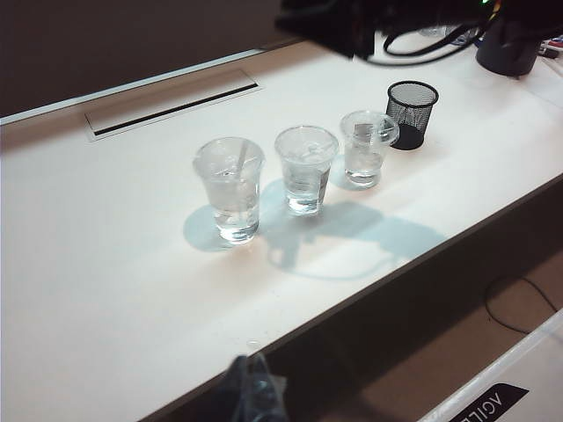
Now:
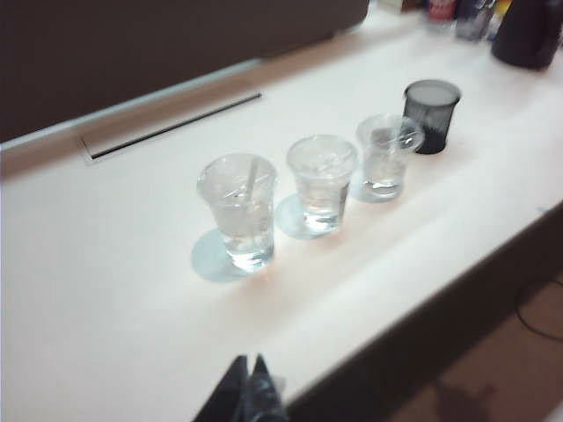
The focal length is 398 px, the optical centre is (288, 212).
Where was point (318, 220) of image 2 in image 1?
[299, 202]
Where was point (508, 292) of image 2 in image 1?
[481, 286]
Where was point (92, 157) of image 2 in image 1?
[95, 134]
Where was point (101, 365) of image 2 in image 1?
[99, 316]
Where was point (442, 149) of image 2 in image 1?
[419, 146]
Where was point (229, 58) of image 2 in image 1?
[228, 48]
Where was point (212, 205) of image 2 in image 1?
[205, 180]
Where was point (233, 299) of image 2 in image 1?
[219, 267]
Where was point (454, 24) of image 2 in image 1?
[444, 28]
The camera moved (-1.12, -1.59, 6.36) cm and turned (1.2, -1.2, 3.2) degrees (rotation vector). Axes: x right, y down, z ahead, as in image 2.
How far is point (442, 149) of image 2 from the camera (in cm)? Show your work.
Match in image 1: (419, 146)
Lens distortion: small
Without the rotation = (419, 146) rotated by (-1.2, 1.2, -3.2) degrees = (424, 147)
Shift in x = 424 − 442 = -18 px
Pixels from centre = 424 − 288 = 136 px
Depth = (focal length × move right − pixels from centre × move ahead) / shift = (398 × (-1.12) − 136 × 6.36) / (-18) = (-445.76 − 864.96) / (-18) = -1310.72 / (-18) = 72.8 cm
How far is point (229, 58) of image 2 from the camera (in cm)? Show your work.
Match in image 1: (228, 48)
Lens distortion: small
Without the rotation = (228, 48) rotated by (-1.2, 1.2, -3.2) degrees = (228, 61)
Shift in y = 61 − 58 = 3 px, too small to triangulate
Estimated depth ≈ 93.6 cm
